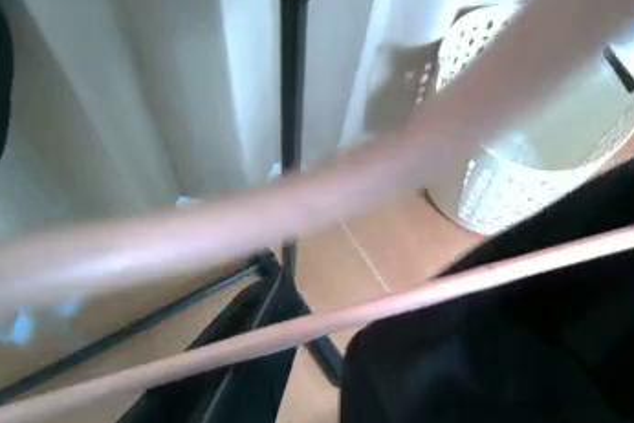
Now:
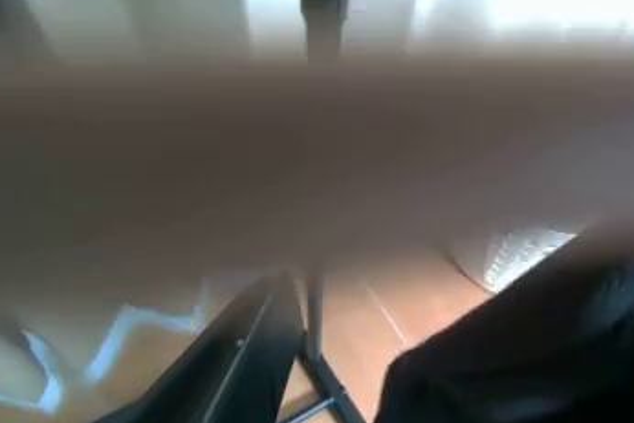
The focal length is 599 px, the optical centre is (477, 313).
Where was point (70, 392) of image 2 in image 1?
[42, 327]
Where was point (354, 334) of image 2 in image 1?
[328, 266]
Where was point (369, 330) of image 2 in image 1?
[342, 261]
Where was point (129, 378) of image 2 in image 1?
[101, 311]
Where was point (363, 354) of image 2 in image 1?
[336, 287]
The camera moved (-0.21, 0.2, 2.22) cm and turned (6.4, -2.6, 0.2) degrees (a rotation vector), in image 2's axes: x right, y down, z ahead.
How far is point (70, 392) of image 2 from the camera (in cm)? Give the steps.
Same point in image 1: (42, 327)
Lens distortion: small
Corrected for the turn = (42, 327) rotated by (-6.4, 2.6, -0.2) degrees = (79, 394)
Parallax in x = 79 - 70 = 9 px, too small to triangulate
Estimated depth ≈ 103.5 cm
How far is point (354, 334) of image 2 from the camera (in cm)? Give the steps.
Same point in image 1: (328, 266)
Lens distortion: small
Corrected for the turn = (328, 266) rotated by (-6.4, 2.6, -0.2) degrees = (357, 334)
Parallax in x = 357 - 354 = 3 px, too small to triangulate
Estimated depth ≈ 122.7 cm
